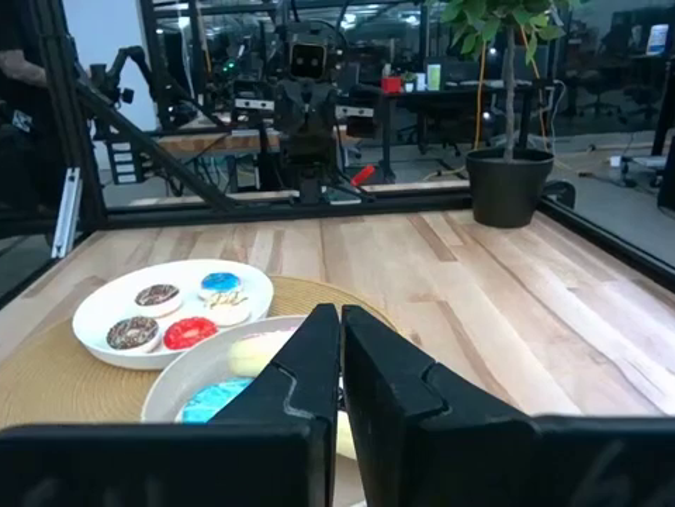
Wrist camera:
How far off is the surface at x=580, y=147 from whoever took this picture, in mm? 4722 millimeters
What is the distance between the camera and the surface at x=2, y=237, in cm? 73.2 centimeters
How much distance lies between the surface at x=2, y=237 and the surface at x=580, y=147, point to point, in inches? 200.0 inches
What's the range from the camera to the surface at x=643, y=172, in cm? 417.1 centimeters
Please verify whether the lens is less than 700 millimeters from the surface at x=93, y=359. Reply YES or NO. YES
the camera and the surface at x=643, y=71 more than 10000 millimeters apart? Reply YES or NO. NO
